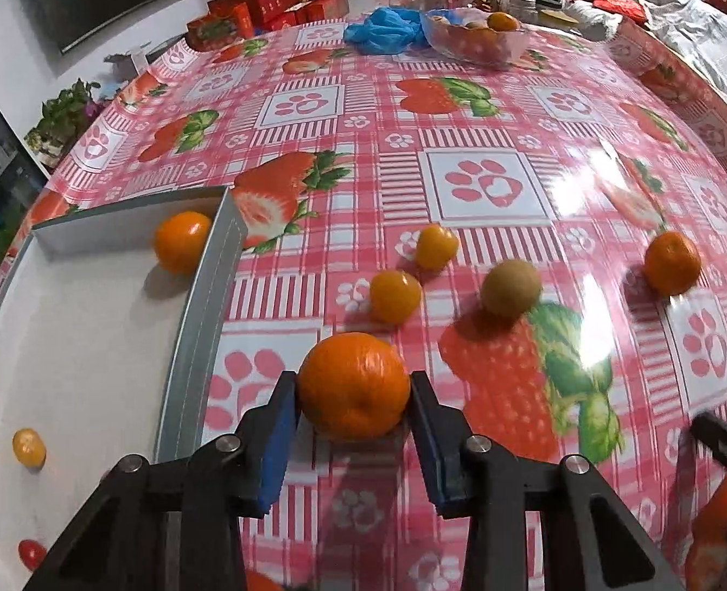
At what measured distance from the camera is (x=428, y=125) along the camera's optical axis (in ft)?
0.74

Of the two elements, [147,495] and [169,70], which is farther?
[169,70]

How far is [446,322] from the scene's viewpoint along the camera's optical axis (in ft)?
0.48

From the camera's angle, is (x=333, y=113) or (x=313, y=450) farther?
(x=333, y=113)

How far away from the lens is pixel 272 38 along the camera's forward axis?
396 mm

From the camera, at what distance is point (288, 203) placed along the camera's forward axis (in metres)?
0.19

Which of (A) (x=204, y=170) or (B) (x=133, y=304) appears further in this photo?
(A) (x=204, y=170)

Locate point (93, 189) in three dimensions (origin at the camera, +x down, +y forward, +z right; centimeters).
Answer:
(-10.7, 24.3, -27.1)

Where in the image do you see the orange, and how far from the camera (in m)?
(354, 385), 0.100 m

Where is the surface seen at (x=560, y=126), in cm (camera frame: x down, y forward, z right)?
(-14.1, 22.0, 16.6)

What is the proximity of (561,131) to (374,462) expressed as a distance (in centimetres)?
27.2

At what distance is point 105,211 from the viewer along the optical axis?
16.9 centimetres

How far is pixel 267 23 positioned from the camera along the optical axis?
1487 mm

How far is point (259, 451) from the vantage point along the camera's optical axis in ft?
0.24

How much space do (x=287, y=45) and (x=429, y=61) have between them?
222 mm

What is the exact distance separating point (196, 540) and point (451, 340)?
12.2 cm

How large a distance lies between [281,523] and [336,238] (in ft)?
0.46

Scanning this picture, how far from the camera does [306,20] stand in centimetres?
179.4
